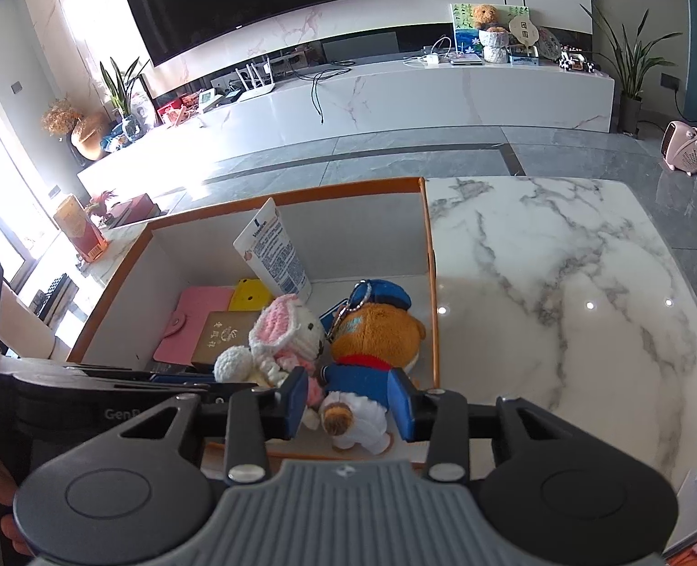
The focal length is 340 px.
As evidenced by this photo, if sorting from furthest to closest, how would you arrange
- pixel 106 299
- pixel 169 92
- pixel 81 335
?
1. pixel 169 92
2. pixel 106 299
3. pixel 81 335

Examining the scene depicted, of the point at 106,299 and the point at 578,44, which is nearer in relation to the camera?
the point at 106,299

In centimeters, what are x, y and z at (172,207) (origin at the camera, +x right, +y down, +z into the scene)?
(-89.1, -39.0, 154.8)

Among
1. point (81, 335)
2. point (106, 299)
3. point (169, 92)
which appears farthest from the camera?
point (169, 92)

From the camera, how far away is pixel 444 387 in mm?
260

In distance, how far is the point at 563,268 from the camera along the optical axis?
0.307 m

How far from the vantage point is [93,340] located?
0.244 meters

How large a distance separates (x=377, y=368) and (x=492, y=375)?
0.106 meters

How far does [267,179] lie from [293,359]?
136.1 centimetres

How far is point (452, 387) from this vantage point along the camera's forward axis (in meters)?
0.257

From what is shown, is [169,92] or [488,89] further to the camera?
[169,92]

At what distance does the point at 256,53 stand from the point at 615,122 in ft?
6.237

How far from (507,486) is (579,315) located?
0.953 ft

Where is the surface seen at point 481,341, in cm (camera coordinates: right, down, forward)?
(11.6, 5.0, 27.9)

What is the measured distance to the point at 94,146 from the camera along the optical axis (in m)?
1.709

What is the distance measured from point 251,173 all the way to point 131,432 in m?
1.610

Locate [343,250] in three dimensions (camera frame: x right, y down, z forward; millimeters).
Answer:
(-4, -31, 325)

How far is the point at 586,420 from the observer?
0.674 ft

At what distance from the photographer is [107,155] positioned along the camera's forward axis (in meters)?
1.811

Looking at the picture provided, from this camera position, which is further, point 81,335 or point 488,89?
point 488,89

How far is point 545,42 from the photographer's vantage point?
1.119 meters

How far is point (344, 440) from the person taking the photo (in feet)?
0.666

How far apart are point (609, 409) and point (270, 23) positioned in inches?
75.70
